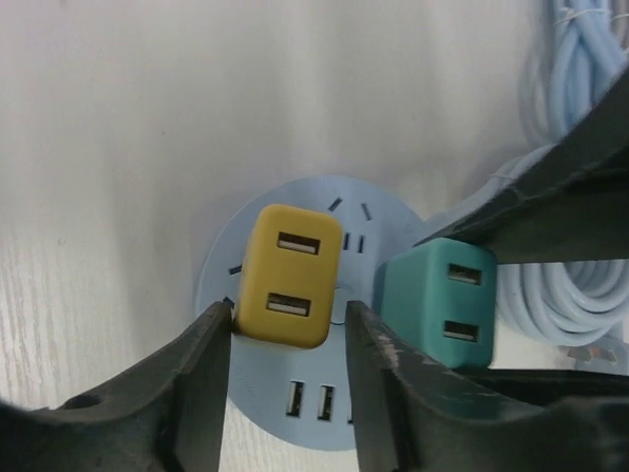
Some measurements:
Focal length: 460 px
Prompt: Reading the image from left to right, which do you come to first, the yellow plug at column 292, row 252 or the teal plug at column 435, row 306?
Response: the yellow plug

Prompt: Sweeping upward from the bottom border of the picture, would the round blue socket at column 289, row 390 be reached after the yellow plug at column 292, row 252?
Response: no

Prompt: From the camera's view, to catch the yellow plug at column 292, row 252 before it topples sideways into the teal plug at column 435, row 306, put the support on its left or right side?
Response: right

